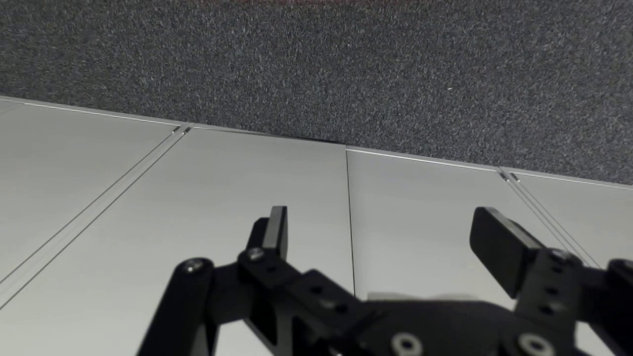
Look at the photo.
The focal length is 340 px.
The image puts pixel (18,262) at a depth of 0.68 m.
A straight line from pixel (95,168) to pixel (19,223) would be 0.28 m long.
Pixel (19,223) has a depth from the camera of 0.78 m.
